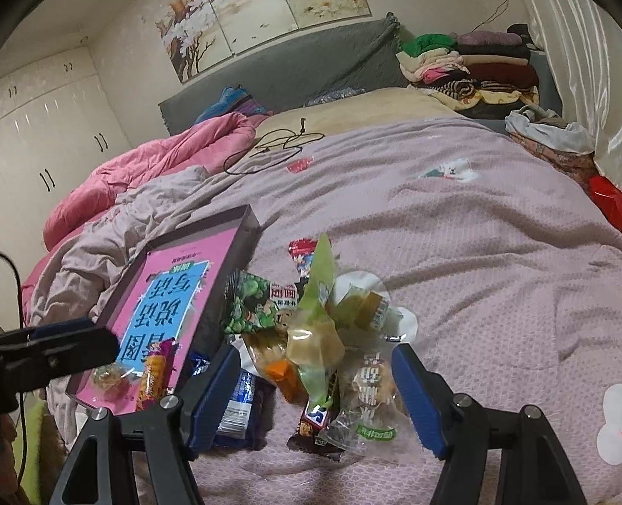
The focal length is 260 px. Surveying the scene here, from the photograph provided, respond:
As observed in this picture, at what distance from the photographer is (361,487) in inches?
3.79

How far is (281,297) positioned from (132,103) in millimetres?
3161

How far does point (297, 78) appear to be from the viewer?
5.617ft

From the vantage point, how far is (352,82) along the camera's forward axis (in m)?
1.66

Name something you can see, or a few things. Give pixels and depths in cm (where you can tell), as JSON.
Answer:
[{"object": "grey headboard", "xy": [299, 61], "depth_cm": 163.2}, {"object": "small clear-wrapped sweet", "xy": [107, 375]}, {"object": "dark brown bar", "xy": [316, 424], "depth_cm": 13.2}, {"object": "lilac bedspread", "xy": [491, 279], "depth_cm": 17.9}]

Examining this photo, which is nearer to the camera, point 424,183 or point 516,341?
point 516,341

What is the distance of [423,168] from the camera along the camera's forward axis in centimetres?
34.7

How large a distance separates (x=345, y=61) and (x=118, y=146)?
2446 millimetres

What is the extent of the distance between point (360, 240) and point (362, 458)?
0.612 ft

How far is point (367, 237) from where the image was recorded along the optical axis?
0.25 metres

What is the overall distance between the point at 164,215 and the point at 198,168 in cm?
23.2

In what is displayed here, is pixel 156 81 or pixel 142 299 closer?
pixel 142 299

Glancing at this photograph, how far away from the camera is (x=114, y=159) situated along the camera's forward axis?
0.86 meters

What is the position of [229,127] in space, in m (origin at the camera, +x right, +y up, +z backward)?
(-0.336, 0.523, -0.968)

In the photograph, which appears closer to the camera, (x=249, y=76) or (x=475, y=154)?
(x=475, y=154)

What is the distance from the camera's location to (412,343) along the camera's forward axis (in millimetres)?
163

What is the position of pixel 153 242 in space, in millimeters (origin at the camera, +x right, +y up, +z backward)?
(-282, 25, -410)

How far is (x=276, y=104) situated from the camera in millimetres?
1853
